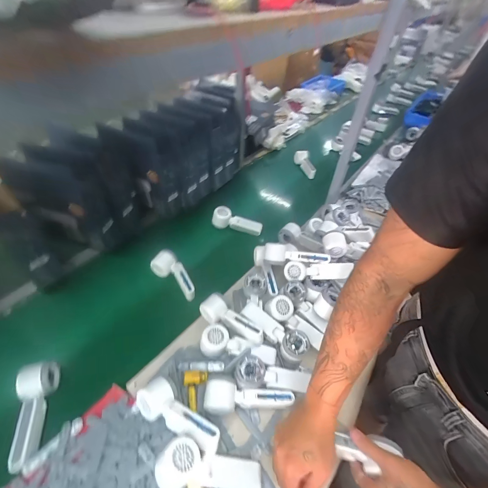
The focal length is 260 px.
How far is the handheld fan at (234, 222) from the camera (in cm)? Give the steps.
Edges: (212, 215), (262, 225)
Real size ≈ 17.0 cm
Size in pixels = sqrt((262 - 212)^2 + (225 - 215)^2) = 51 px
Depth = focal length * real size / size in pixels = 260 * 17.0 / 51 = 86.7 cm
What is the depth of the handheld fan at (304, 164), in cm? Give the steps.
Edges: (298, 150), (310, 179)
Real size ≈ 14.0 cm
Size in pixels = sqrt((310 - 298)^2 + (179 - 150)^2) = 31 px
Depth = focal length * real size / size in pixels = 260 * 14.0 / 31 = 117.4 cm
